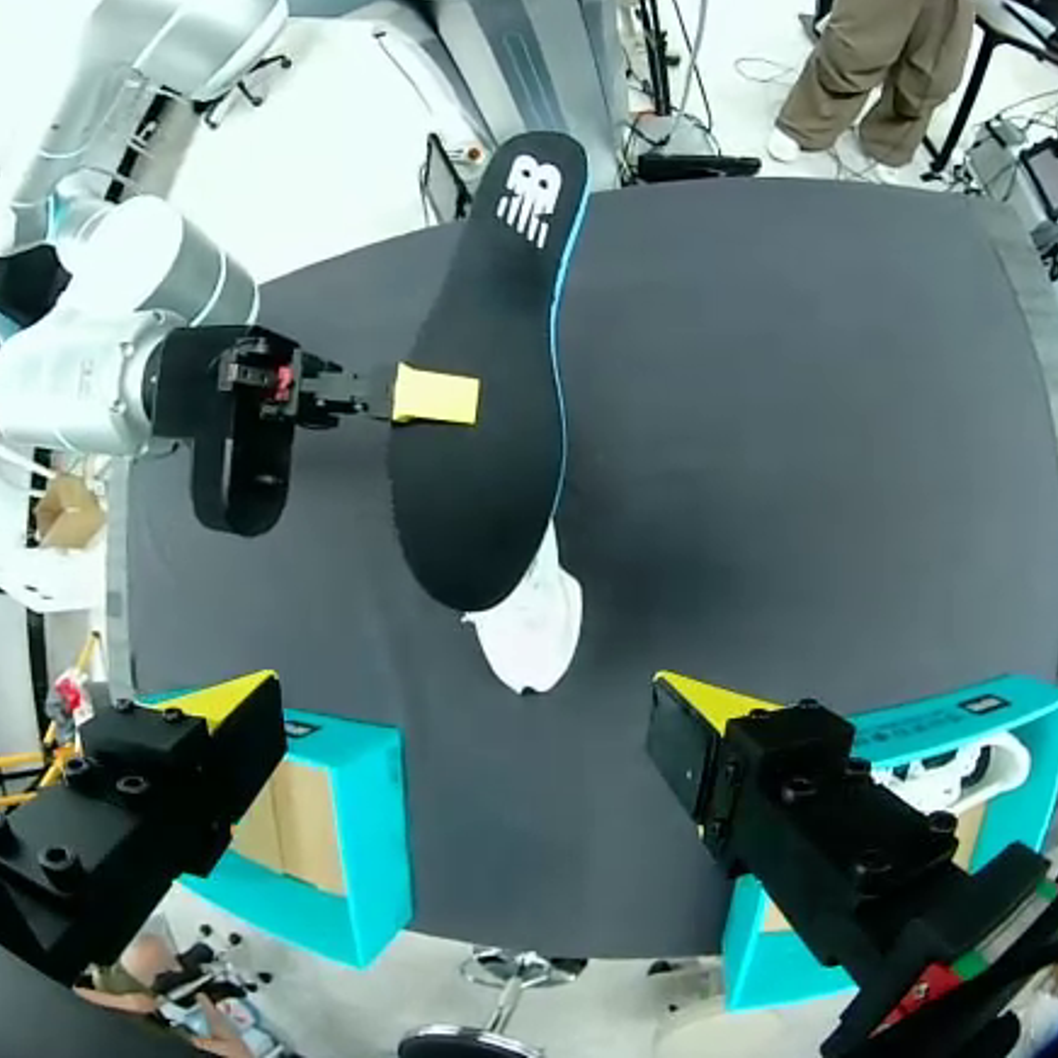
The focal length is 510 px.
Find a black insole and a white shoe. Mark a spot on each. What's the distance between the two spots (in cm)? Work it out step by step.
Black insole: pixel (476, 488), depth ≈ 24.6 cm
White shoe: pixel (530, 634), depth ≈ 47.5 cm
Gap across the image ≈ 15.0 cm
Depth gap = 47.5 - 24.6 = 22.9 cm
Straight-line distance = √(gap across the image² + depth gap²) = √(15.0² + 22.9²) = 27.4 cm
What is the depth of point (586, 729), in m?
0.490
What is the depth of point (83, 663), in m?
1.820
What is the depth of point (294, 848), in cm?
58.0
